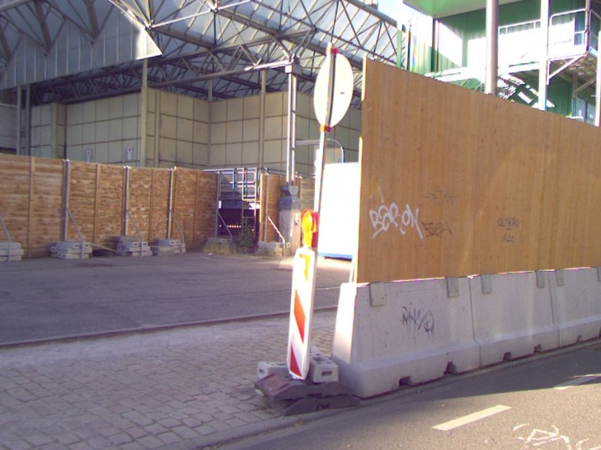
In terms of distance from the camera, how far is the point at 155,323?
326 inches

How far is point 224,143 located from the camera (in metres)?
26.8

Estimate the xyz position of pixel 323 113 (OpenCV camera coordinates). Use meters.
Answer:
(0.19, -0.92, 5.51)

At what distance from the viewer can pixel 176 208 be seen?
20069 millimetres

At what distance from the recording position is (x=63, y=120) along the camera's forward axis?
2859 cm

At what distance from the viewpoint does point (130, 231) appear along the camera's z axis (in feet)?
61.2

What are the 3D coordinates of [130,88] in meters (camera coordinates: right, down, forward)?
(-6.89, -5.31, 25.59)

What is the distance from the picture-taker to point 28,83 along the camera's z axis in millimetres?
29140

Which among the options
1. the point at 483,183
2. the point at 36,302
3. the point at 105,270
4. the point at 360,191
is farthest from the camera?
the point at 105,270

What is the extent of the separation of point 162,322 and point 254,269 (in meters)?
6.72

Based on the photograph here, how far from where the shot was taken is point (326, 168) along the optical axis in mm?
5476

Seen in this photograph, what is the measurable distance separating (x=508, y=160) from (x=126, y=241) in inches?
499

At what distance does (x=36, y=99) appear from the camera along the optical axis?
29688 mm

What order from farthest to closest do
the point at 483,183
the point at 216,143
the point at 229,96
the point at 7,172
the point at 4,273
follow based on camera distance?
1. the point at 229,96
2. the point at 216,143
3. the point at 7,172
4. the point at 4,273
5. the point at 483,183

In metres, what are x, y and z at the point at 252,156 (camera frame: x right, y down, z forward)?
(-1.96, -2.69, 25.82)

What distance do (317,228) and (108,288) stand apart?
6.78m

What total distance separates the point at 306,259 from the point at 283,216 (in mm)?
15338

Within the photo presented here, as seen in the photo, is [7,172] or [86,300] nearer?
[86,300]

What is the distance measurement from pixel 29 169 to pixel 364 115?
41.2 feet

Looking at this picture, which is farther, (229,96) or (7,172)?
(229,96)

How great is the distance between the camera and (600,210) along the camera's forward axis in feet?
31.5

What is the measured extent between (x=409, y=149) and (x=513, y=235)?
2.33 m

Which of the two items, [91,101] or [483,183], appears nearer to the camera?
[483,183]
